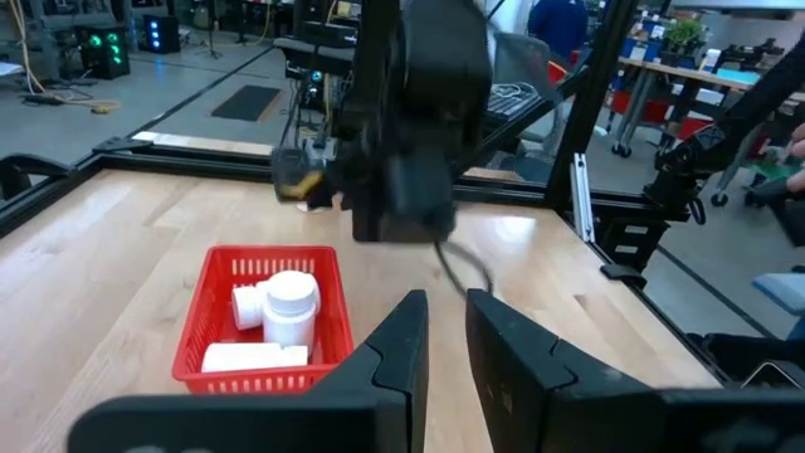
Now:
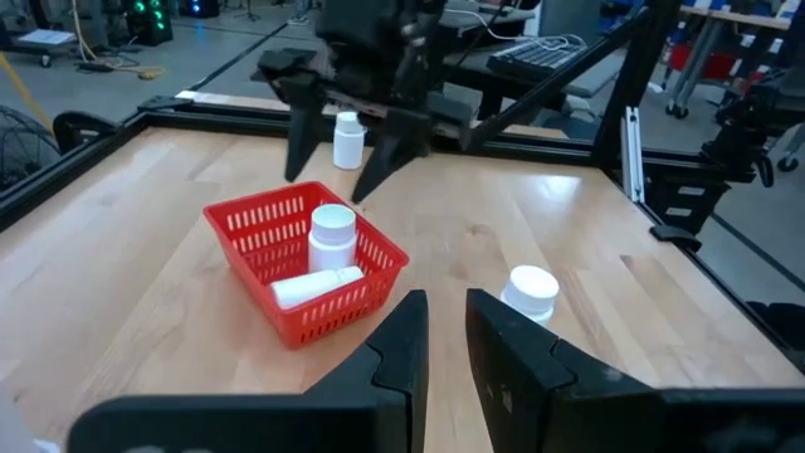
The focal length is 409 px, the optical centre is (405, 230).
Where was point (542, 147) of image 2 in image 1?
[500, 190]
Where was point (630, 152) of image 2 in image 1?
[580, 195]
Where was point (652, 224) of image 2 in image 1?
[602, 263]
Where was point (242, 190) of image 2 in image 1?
[203, 235]
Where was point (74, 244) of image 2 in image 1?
[17, 297]
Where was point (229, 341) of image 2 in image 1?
hidden
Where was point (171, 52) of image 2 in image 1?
[128, 86]
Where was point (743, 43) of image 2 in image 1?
[674, 91]
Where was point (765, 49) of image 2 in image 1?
[692, 97]
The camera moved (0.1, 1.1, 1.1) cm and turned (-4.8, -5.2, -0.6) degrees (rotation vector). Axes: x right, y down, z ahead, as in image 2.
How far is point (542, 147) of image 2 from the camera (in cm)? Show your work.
Match in image 1: (500, 190)
Lens distortion: small
Without the rotation = (500, 190) rotated by (4.8, 5.2, 0.6) degrees = (542, 155)
Disparity in y = 155 - 147 = 8 px, too small to triangulate
Estimated depth ≈ 67.8 cm
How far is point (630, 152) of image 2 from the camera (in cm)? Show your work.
Match in image 1: (580, 195)
Lens distortion: small
Without the rotation = (580, 195) rotated by (4.8, 5.2, 0.6) degrees = (629, 160)
Disparity in y = 160 - 152 = 8 px, too small to triangulate
Estimated depth ≈ 62.0 cm
